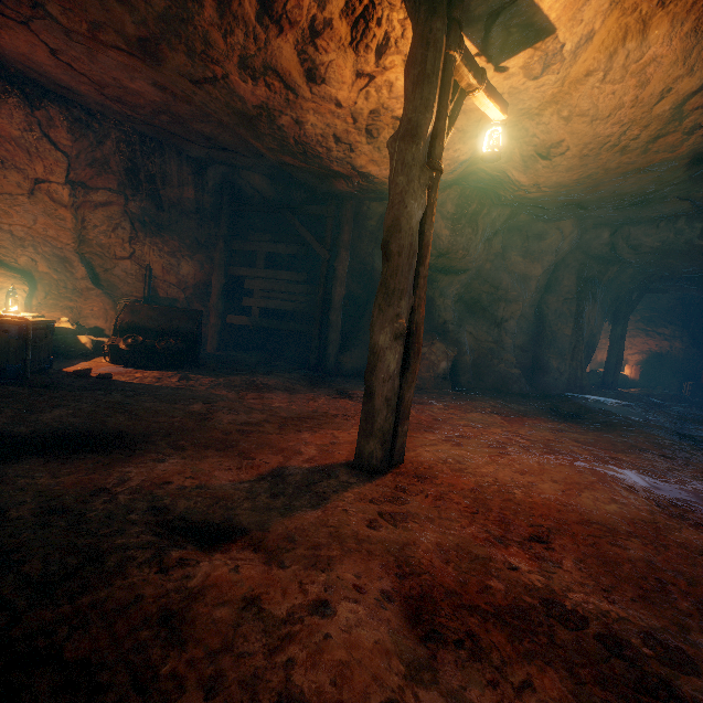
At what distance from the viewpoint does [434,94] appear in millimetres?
3073

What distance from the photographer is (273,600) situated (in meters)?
1.59

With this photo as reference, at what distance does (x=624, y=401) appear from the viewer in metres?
10.6

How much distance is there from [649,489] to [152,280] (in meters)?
11.3

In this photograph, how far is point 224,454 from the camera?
336 cm

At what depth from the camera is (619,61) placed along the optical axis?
451cm

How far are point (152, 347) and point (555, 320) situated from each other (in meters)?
11.6

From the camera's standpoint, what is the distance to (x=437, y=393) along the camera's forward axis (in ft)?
26.3

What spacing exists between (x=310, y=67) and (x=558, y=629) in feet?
19.8

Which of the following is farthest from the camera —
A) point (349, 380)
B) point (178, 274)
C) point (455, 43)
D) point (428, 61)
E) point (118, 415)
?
point (178, 274)

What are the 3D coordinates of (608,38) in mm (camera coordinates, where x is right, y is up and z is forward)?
(3199, 3896, 4378)

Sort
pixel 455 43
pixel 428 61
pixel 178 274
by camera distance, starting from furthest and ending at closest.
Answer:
pixel 178 274
pixel 455 43
pixel 428 61

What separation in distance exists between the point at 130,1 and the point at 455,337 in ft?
28.9

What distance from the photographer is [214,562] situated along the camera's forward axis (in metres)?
1.81

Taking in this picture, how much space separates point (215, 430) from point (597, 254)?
40.3ft

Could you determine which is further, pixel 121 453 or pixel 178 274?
pixel 178 274

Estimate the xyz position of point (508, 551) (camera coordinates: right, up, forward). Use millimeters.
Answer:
(1033, -1315, 2324)

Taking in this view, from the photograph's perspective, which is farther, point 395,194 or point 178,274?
point 178,274

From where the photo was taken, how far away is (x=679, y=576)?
7.28 ft

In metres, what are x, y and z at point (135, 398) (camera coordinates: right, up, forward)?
(-2.79, -0.61, 4.56)

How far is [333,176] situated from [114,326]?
529 cm

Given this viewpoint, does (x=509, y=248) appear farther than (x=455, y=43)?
Yes

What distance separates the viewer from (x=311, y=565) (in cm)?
188
